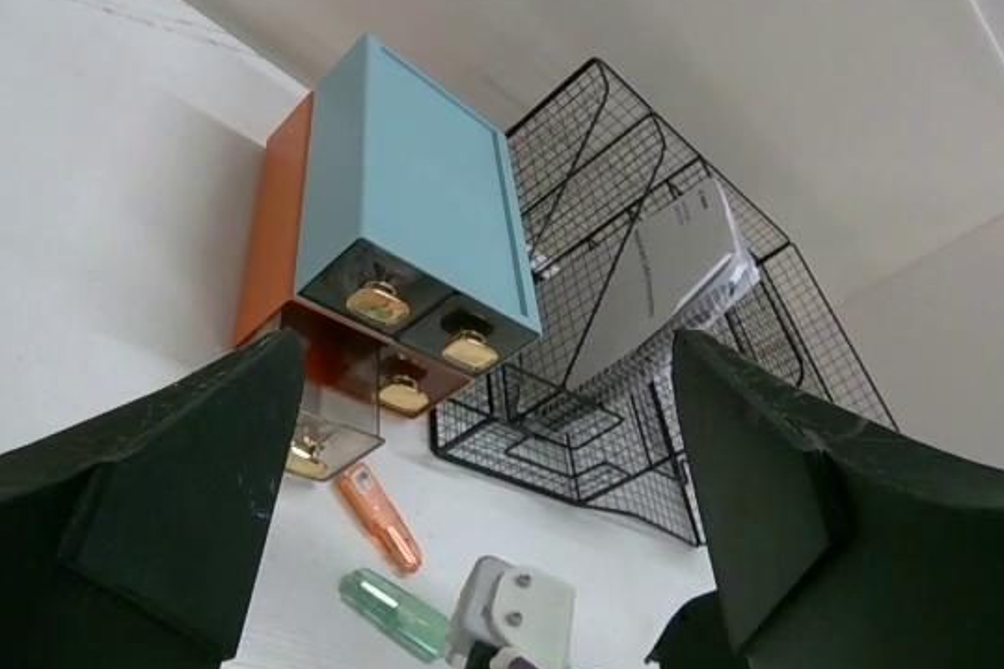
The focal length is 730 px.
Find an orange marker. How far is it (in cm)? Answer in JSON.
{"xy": [362, 489], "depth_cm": 50.0}
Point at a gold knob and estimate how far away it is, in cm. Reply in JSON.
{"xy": [379, 302], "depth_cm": 45.7}
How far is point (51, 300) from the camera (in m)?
0.425
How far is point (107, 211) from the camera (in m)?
0.487
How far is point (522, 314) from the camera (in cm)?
51.8
